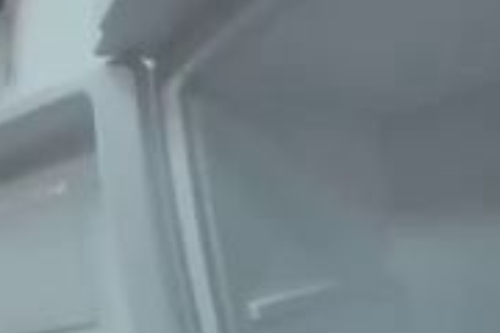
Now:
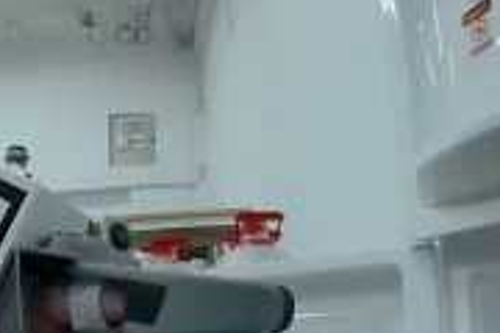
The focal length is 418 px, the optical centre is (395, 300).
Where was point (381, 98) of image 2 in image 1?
hidden
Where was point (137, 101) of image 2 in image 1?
out of view
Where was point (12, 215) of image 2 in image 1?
out of view
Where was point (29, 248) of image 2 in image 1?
out of view
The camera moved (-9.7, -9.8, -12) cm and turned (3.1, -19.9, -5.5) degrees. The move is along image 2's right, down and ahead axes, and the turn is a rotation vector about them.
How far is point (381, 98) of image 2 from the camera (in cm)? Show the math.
Match in image 1: hidden, so can't triangulate
Depth by eye ≈ 92.6 cm
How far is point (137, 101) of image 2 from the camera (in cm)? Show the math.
Match in image 1: out of view, so can't triangulate
Depth by eye ≈ 358.5 cm
